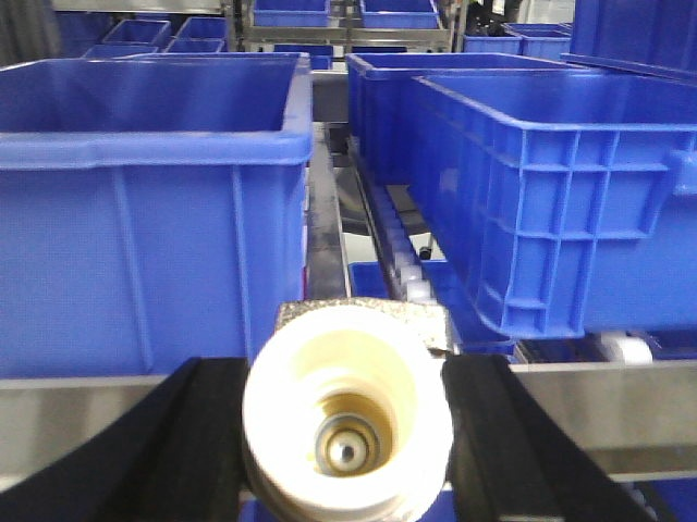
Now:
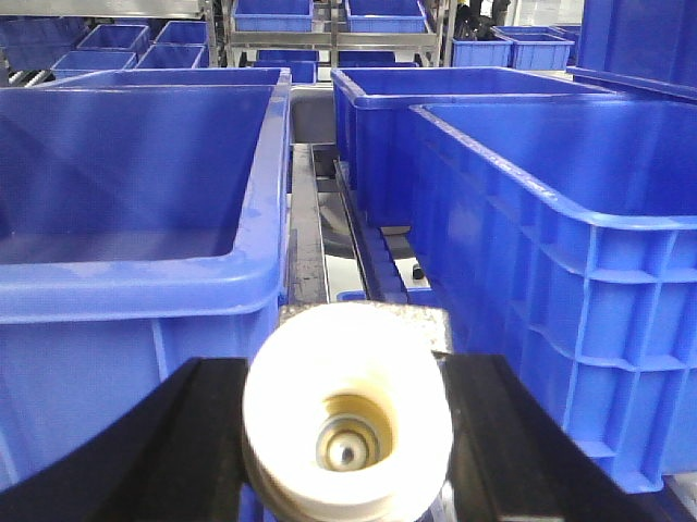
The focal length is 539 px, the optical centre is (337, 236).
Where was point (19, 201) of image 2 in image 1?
hidden
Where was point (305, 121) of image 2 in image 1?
[321, 103]
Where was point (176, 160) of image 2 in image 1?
[214, 119]
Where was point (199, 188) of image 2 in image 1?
hidden
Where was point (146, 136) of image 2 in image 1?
[189, 98]
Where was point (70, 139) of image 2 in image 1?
[126, 100]
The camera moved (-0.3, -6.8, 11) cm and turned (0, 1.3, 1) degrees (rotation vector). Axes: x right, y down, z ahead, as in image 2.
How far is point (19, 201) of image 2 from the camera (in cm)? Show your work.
Match in image 1: hidden, so can't triangulate
Depth ≈ 61.8 cm
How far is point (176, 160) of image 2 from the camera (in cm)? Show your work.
Match in image 1: (214, 119)
Lens distortion: small
Without the rotation = (214, 119) rotated by (0, -1.3, -1) degrees = (199, 121)
Disparity in y = 121 - 160 = -39 px
Pixels from centre = 121 - 236 = -115 px
Depth = (focal length × move down - pixels from centre × move ahead) / disparity = (539 × (-6.8) - (-115) × 11) / (-39) = (-3665.2 - (-1265)) / (-39) = -2400.2 / (-39) = 61.5 cm
